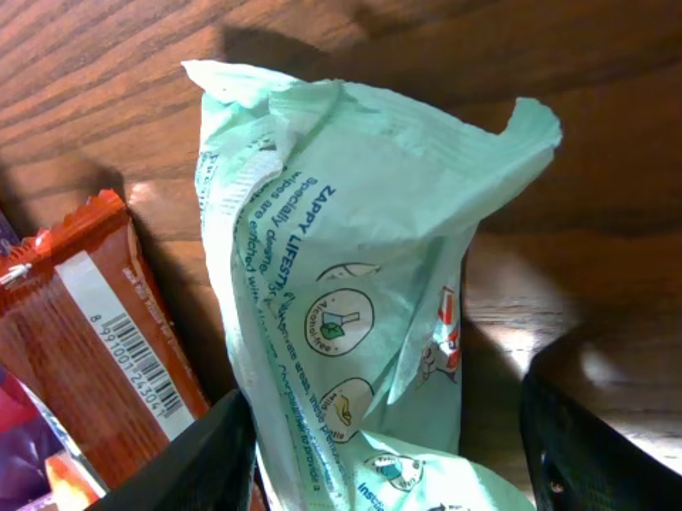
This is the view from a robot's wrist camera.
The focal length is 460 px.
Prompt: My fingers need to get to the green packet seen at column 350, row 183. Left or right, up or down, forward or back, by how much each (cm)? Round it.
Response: left: 0, up: 5, forward: 0

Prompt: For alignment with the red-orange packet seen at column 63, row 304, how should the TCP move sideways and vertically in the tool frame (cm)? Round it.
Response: left: 9, up: 1

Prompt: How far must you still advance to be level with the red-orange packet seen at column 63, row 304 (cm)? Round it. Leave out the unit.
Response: 4

